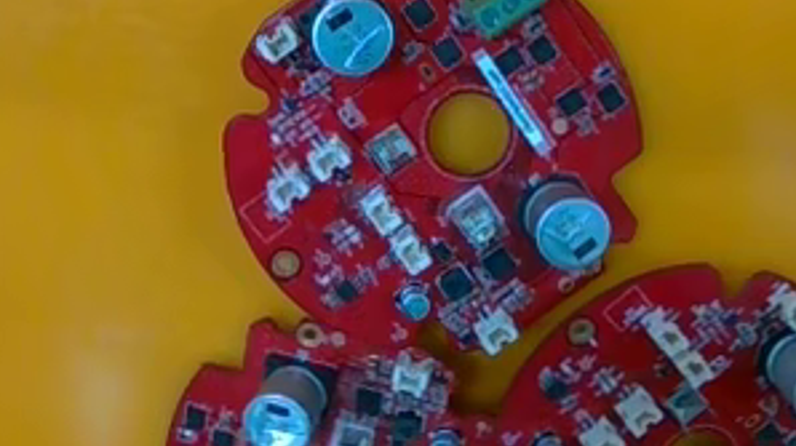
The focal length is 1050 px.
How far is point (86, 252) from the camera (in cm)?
25.0
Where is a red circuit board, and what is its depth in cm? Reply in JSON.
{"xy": [578, 102], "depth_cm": 23.5}
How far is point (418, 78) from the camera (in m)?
0.230
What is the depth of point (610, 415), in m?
0.247
